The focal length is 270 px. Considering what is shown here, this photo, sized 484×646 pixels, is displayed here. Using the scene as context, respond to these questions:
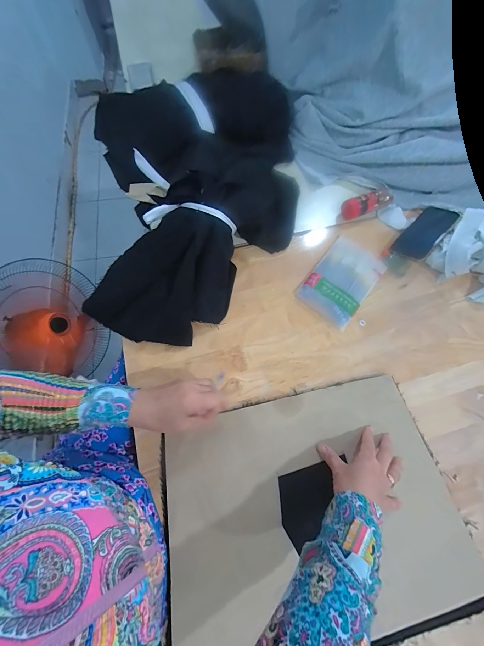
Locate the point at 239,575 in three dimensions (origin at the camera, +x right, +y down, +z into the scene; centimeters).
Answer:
(-0.3, 33.8, 35.6)

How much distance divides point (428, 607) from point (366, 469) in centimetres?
20.3

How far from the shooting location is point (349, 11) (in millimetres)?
576

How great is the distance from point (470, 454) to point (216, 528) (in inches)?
16.54

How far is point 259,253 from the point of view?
0.556 metres

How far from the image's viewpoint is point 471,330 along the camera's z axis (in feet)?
1.678

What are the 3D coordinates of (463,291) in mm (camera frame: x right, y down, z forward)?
(449, -63, 539)

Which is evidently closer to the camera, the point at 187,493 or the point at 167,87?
the point at 187,493

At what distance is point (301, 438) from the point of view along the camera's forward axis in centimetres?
42.6

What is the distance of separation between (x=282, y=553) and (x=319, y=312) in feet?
1.250

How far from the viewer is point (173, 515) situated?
1.261 ft

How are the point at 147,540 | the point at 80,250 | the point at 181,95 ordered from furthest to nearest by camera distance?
1. the point at 80,250
2. the point at 181,95
3. the point at 147,540

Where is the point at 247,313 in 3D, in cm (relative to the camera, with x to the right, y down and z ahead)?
(1.1, -1.7, 51.1)

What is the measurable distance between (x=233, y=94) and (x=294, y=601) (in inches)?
35.64

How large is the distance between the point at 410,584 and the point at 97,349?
3.718ft

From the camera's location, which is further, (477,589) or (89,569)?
(477,589)

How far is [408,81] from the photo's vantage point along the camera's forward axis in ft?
1.748

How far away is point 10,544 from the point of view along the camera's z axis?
0.175 meters

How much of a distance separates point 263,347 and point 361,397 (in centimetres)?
18.5

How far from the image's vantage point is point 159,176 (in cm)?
55.8

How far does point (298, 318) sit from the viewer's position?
511 mm

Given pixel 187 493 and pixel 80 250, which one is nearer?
pixel 187 493

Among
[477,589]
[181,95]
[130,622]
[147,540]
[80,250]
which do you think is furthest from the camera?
[80,250]
